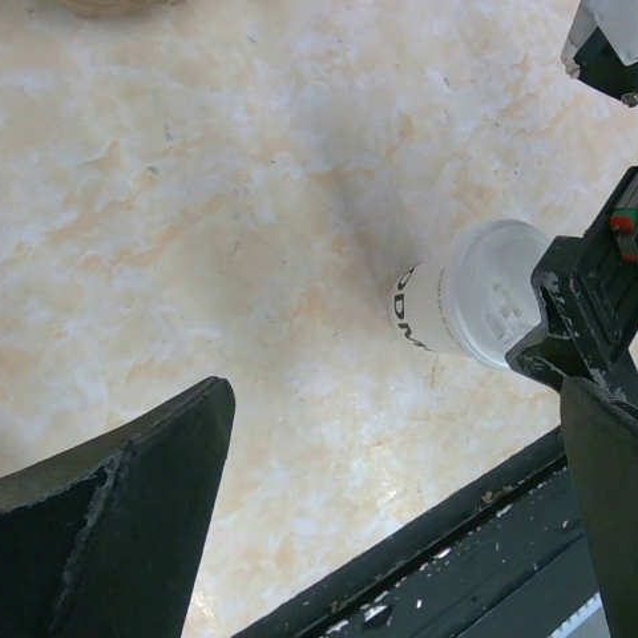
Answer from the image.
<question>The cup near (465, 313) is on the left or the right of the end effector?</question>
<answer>Right, as far as I can tell.</answer>
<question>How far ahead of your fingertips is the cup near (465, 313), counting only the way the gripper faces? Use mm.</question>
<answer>136 millimetres from the fingertips.</answer>
